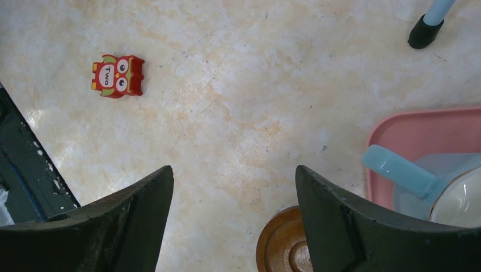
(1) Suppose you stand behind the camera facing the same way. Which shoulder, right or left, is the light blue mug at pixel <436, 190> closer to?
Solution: right
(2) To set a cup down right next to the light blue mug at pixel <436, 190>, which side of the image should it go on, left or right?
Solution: right
